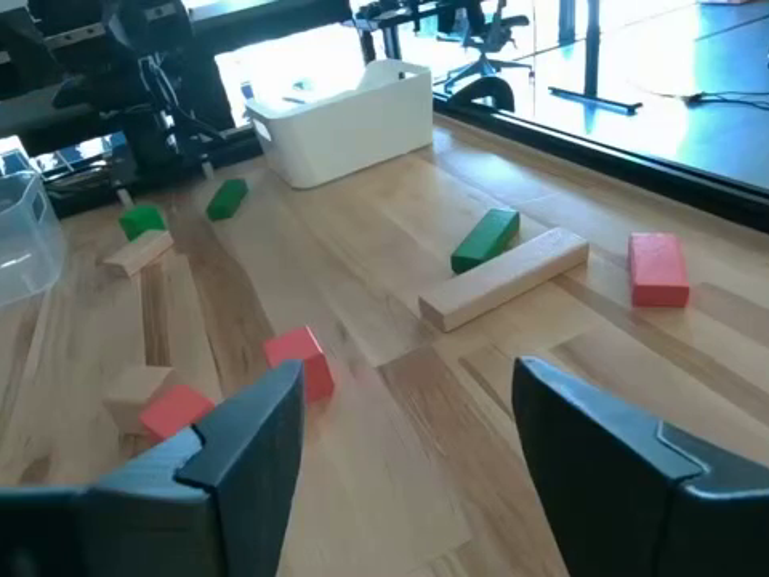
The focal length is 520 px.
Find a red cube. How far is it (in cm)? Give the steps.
Position in the image: (297, 345)
Endpoints: (283, 333), (316, 399)
Span in the image = sqrt((316 - 283)^2 + (399 - 333)^2) = 74 px
Actual span: about 4.2 cm
Distance from the camera = focal length * actual span / span in the image = 520 * 4.2 / 74 = 29.5 cm
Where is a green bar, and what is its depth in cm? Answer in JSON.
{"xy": [225, 202], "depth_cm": 54.8}
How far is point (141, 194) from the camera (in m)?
0.656
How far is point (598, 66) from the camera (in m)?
3.357
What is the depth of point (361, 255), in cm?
42.6
